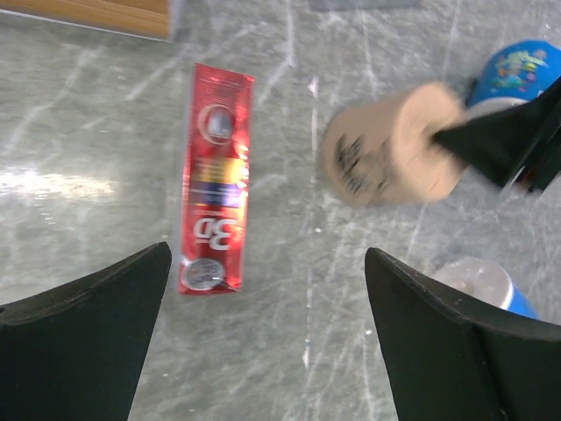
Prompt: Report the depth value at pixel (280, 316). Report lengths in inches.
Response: approx. 14.3 in

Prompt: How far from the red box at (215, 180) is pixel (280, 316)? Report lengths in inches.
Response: approx. 6.4 in

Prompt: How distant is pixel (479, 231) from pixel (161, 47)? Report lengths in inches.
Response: approx. 19.2 in

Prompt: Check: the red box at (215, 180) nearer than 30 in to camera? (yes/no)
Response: yes

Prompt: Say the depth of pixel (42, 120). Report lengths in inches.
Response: approx. 10.8 in

